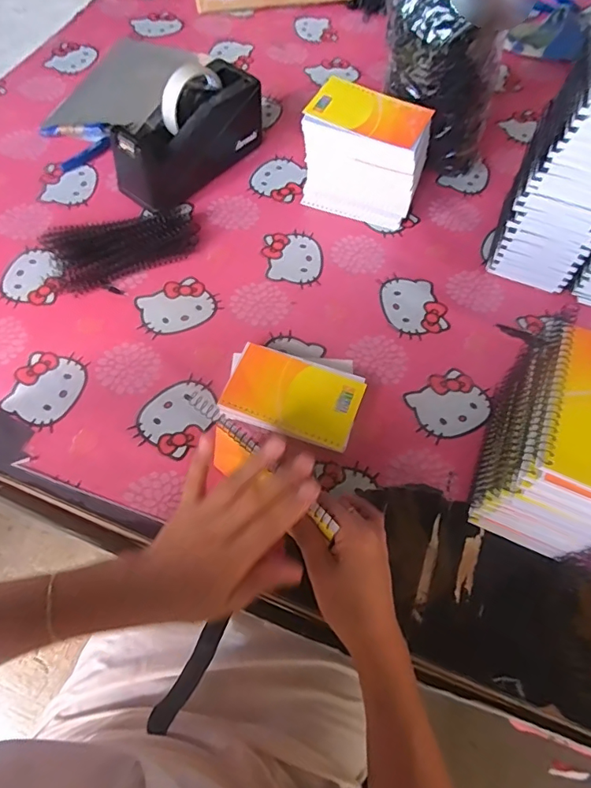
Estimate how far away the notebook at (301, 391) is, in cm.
49.6
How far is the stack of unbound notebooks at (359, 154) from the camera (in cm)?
59.6
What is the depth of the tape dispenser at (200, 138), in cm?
60.6
